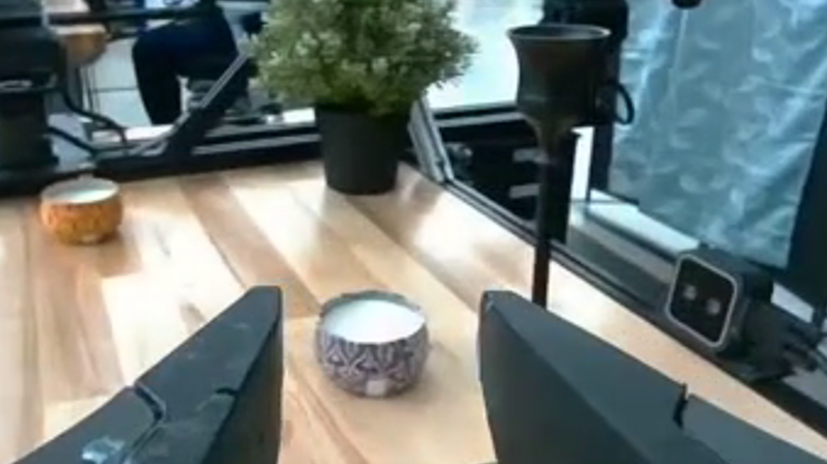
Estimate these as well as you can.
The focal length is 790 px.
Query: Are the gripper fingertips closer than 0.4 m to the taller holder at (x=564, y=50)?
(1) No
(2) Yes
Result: 2
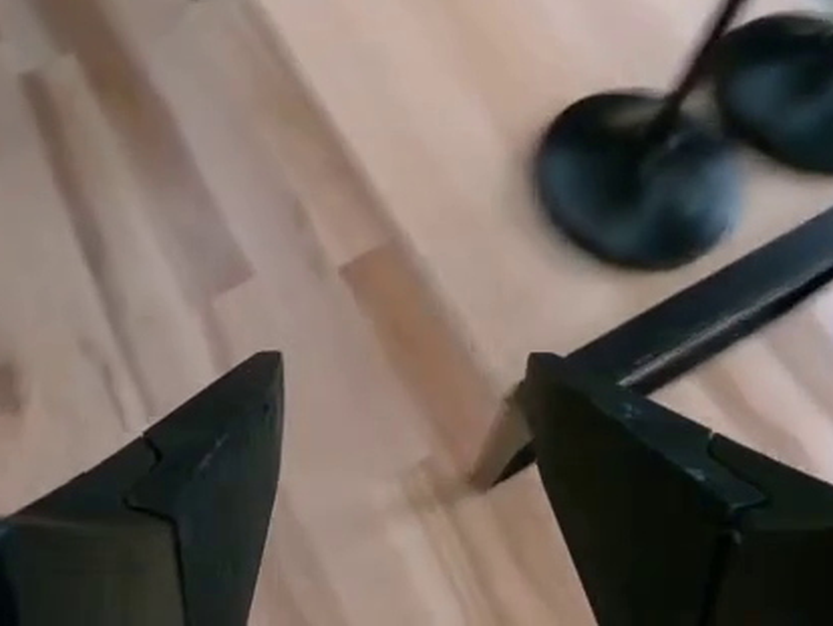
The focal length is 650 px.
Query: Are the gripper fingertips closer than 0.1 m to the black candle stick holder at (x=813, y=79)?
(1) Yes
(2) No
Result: 2
